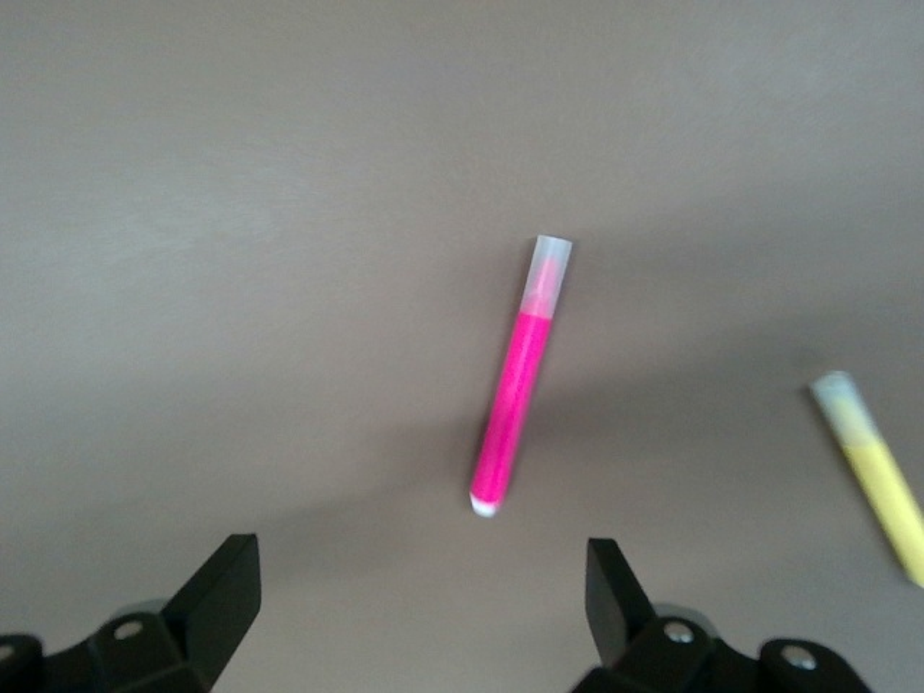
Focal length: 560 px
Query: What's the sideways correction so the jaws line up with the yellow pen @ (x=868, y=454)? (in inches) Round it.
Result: right: 8 inches
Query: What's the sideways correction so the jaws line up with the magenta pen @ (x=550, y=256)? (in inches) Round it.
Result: right: 2 inches
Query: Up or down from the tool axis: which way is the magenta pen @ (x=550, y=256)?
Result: up
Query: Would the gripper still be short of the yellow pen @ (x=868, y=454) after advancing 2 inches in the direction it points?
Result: yep
